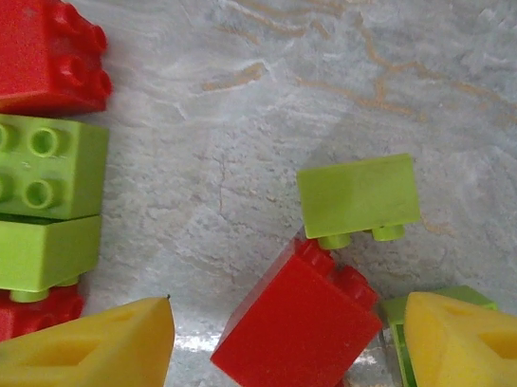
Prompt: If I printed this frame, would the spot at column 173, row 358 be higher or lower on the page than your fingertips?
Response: Lower.

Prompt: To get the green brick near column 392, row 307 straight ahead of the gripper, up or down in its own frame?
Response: Down.

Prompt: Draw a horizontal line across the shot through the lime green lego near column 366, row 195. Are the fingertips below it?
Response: Yes.

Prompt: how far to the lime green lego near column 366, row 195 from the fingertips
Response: 3.8 cm.

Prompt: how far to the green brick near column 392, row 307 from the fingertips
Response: 4.8 cm.

